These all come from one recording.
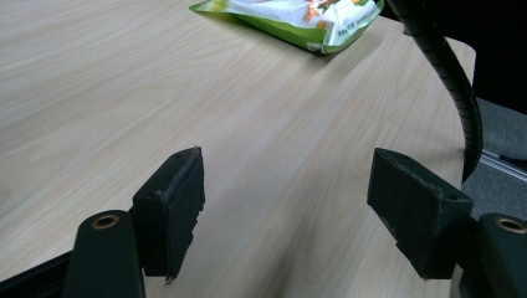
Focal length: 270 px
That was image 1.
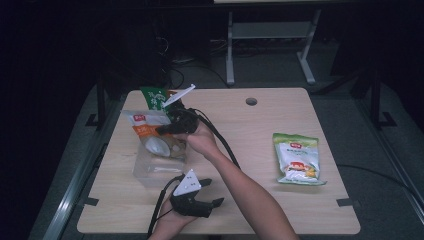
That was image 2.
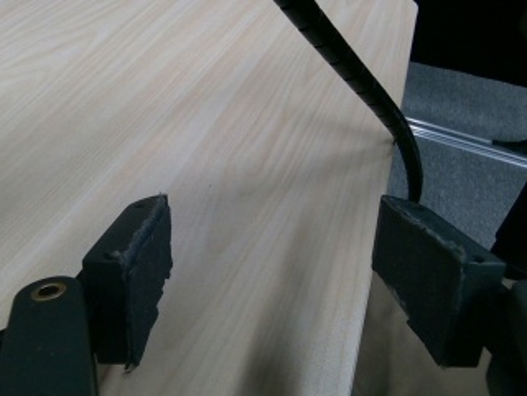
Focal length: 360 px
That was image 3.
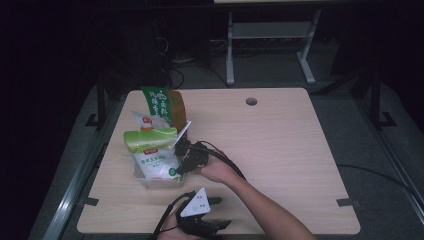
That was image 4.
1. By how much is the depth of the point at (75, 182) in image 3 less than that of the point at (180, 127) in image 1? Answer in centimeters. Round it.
3 centimeters
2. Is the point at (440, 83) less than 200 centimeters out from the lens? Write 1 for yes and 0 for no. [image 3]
1
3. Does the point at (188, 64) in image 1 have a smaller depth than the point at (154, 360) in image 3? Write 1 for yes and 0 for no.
0
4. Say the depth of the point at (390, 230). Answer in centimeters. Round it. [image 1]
9 centimeters
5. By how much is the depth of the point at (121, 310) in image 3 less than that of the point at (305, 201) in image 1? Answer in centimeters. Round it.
10 centimeters
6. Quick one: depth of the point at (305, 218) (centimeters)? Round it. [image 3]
18 centimeters
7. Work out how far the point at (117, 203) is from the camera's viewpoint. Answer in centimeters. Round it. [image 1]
16 centimeters
